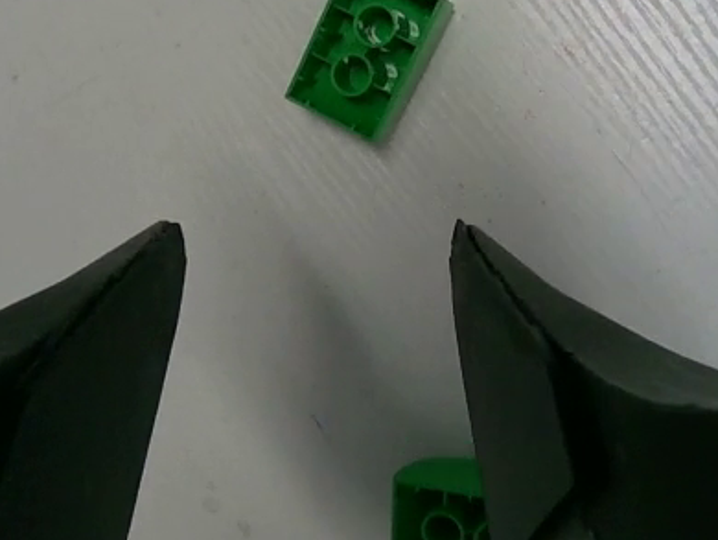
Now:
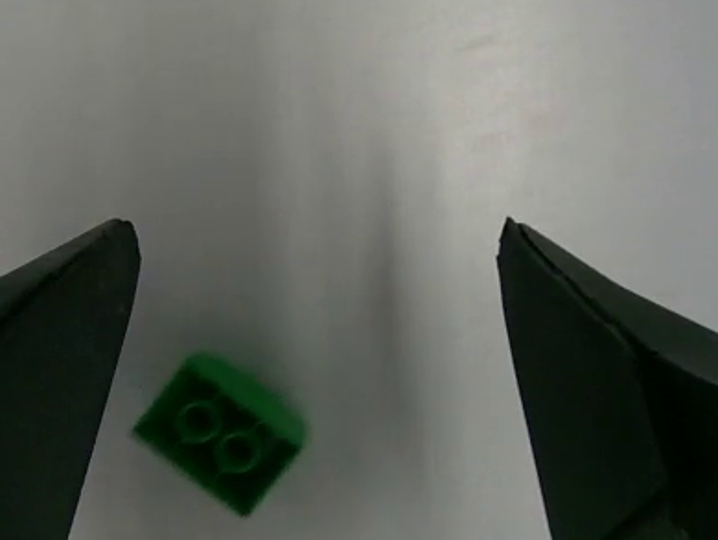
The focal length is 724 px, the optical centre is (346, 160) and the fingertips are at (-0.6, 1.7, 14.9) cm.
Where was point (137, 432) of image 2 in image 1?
out of view
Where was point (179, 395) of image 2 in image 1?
[412, 512]
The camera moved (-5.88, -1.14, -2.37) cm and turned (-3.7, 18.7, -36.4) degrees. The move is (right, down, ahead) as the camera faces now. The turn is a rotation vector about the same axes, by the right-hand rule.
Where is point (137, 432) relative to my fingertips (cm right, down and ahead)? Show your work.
Match in image 1: out of view, so can't triangulate
Estimated depth ~ 23.0 cm
Right of the camera = (x - centre x) * depth / focal length = (137 - 346) * 23.0 / 724 = -6.6 cm
Down from the camera = (y - centre y) * depth / focal length = (432 - 160) * 23.0 / 724 = 8.6 cm
From the fingertips = (right, down, depth) - fingertips = (-6.6, 8.6, 23.0) - (-0.6, 1.7, 14.9) = (-6.0, 6.9, 8.1) cm
Between the fingers? no
